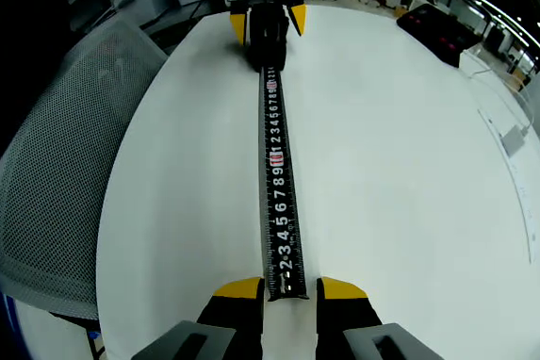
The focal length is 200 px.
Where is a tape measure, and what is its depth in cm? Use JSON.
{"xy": [285, 273], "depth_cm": 11.6}
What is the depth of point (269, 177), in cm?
15.1
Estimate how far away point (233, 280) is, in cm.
12.7
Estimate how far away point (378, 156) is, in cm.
17.2
